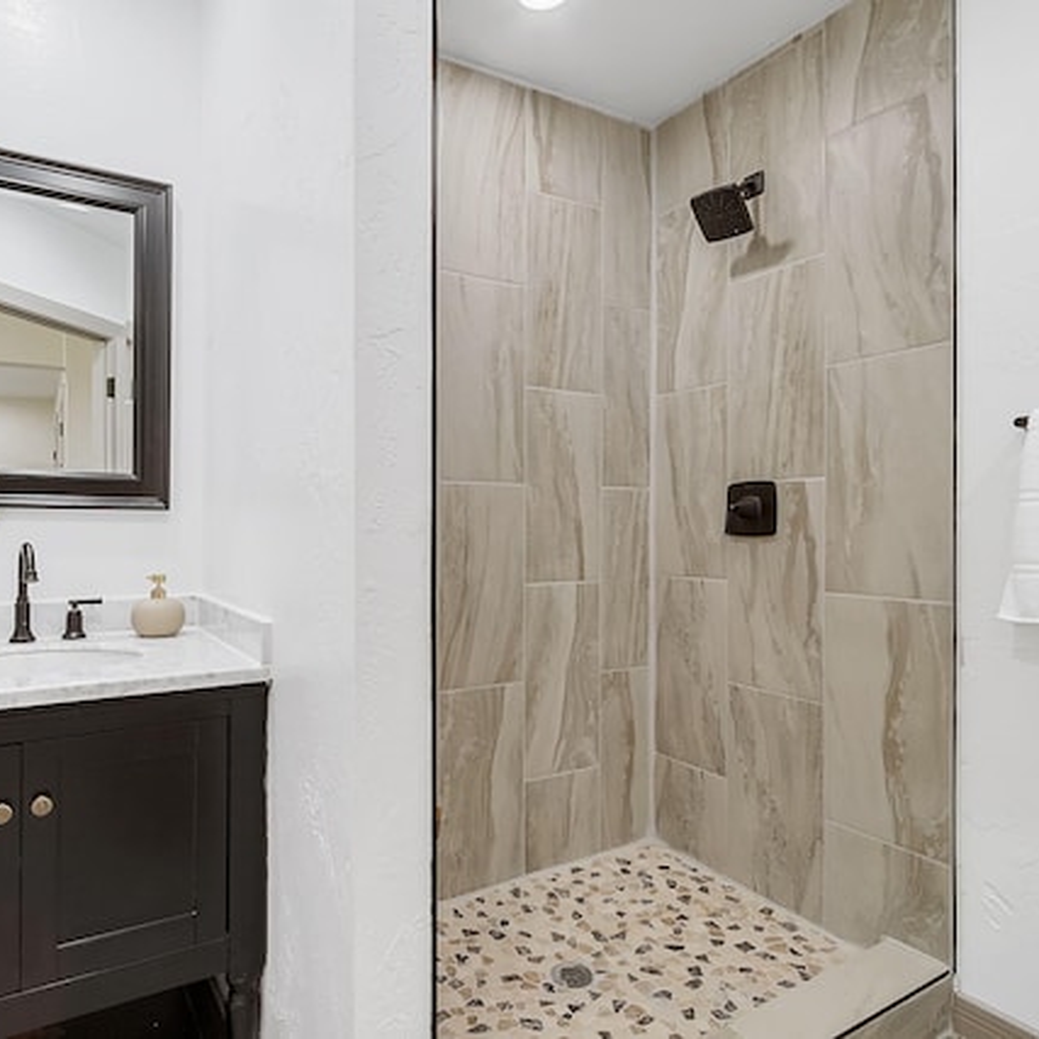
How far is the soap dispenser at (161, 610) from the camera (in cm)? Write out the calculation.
Edges: (158, 573), (158, 638)
True size ≈ 15.5 cm
Apparent size = 638 − 573 = 65 px
Focal length ≈ 740 px
Depth = focal length × true size ÷ apparent size = 740 × 15.5 ÷ 65 = 176.5 cm
